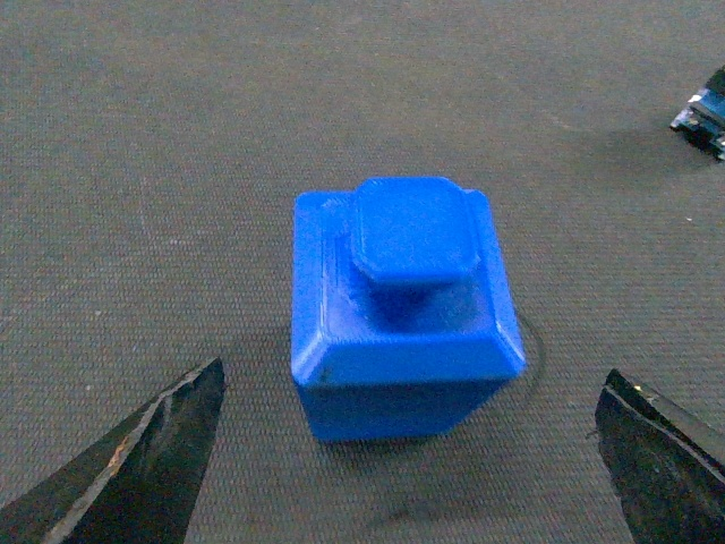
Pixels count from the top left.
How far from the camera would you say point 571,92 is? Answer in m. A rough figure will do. ~0.25 meters
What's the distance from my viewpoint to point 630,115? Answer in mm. ~243 millimeters
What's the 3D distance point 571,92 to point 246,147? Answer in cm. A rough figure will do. ~18 centimeters
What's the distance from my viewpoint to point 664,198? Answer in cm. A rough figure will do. ~21 centimeters
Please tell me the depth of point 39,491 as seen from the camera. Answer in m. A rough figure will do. ~0.06 meters
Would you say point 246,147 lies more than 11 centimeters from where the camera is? yes
